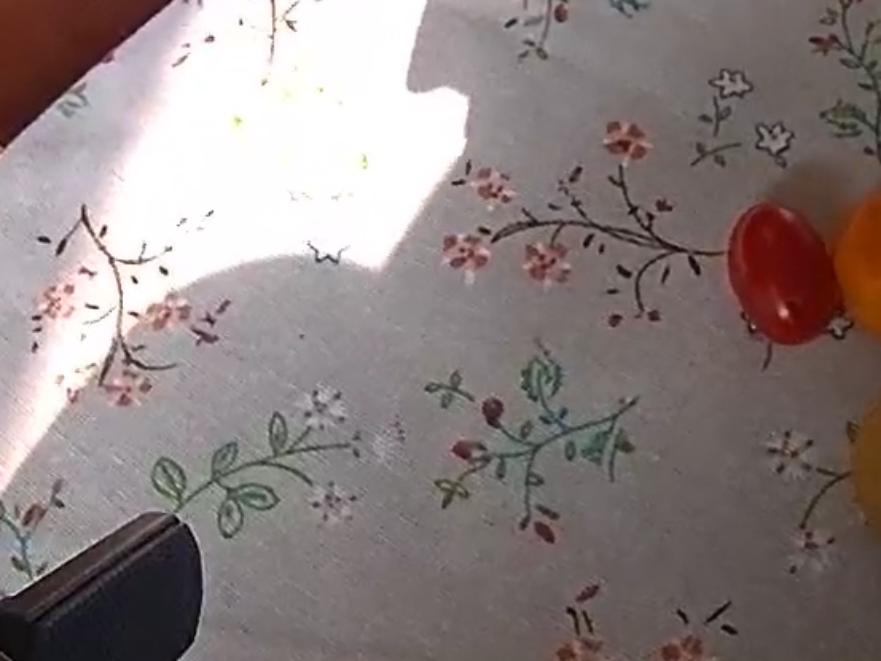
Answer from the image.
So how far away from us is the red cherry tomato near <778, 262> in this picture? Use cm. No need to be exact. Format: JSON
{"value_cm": 24}
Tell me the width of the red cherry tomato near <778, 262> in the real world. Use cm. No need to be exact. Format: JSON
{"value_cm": 2}
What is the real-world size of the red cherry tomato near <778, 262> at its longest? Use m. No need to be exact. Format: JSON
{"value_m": 0.03}
